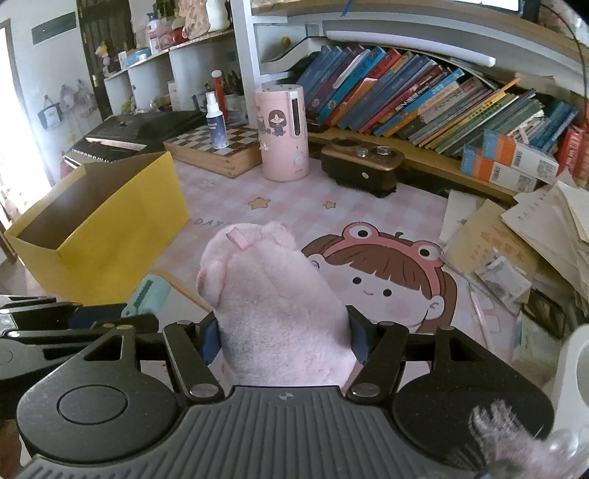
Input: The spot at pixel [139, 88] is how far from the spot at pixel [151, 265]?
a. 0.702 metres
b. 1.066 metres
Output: b
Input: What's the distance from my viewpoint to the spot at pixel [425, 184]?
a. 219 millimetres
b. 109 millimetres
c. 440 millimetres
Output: c
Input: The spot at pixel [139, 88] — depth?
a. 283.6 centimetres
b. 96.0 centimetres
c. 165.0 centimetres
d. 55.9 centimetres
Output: b
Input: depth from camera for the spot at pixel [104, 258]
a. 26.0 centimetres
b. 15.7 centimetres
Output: a
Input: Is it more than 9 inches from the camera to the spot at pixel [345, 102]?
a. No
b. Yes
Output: b
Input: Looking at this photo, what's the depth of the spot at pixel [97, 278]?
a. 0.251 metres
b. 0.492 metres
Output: a
